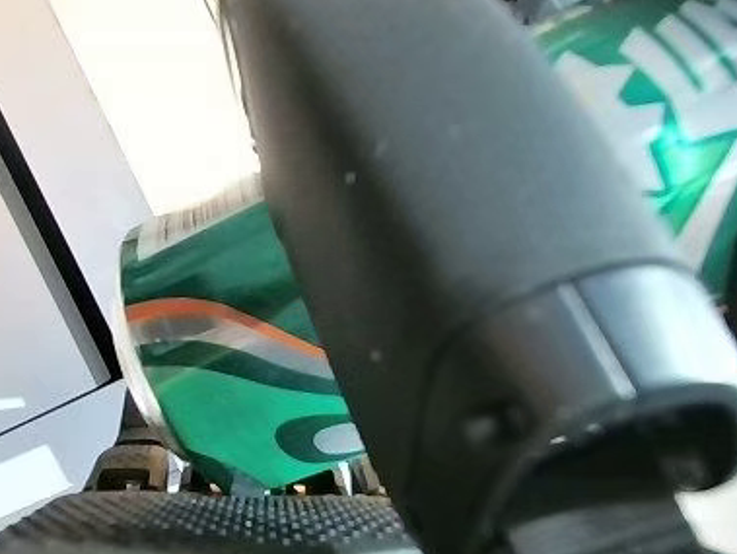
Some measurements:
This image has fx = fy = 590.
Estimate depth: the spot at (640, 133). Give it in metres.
Relative to the camera, the spot at (640, 133) sits at a depth of 0.093 m.
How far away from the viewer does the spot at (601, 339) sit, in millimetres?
The distance between the lens and the spot at (601, 339) is 53 mm.
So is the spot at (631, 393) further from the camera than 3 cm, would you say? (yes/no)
yes
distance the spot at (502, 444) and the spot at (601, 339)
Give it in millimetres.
The estimated distance from the spot at (601, 339) to the spot at (502, 444) is 12 mm.
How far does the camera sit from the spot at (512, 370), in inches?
Measured from the camera, the spot at (512, 370) is 2.1 in away.
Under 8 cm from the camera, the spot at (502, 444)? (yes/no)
yes
